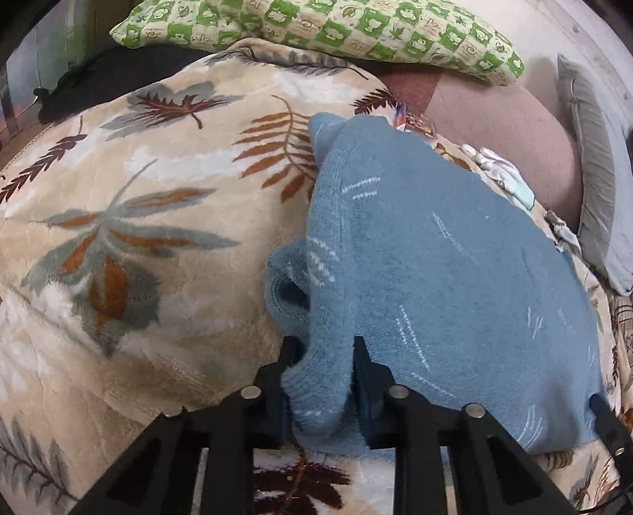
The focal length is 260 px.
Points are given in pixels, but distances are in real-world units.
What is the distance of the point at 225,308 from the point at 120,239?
8.7 centimetres

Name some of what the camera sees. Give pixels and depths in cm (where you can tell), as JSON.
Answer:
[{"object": "sweater", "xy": [446, 284], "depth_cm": 15.2}, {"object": "black garment", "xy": [104, 82]}, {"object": "leaf-patterned beige blanket", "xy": [133, 249], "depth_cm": 12.7}]

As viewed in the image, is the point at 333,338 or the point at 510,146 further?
the point at 510,146

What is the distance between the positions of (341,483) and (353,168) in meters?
0.16

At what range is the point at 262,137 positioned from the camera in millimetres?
217

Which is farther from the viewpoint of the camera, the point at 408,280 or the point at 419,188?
the point at 419,188

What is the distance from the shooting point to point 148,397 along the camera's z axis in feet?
0.28

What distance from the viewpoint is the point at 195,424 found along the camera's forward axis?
59 mm

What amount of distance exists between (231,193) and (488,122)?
458mm

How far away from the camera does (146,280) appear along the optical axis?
12.0 cm

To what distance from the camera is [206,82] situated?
0.821 ft

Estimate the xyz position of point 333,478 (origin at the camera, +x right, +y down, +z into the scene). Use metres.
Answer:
(0.008, 0.103, 0.087)

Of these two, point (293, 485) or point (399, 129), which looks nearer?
point (293, 485)

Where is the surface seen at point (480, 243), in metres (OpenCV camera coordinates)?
(0.143, -0.015, 0.191)

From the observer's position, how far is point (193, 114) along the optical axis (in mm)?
217

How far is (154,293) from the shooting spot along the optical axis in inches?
4.63

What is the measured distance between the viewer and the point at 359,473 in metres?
0.09

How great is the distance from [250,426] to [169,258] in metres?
0.11
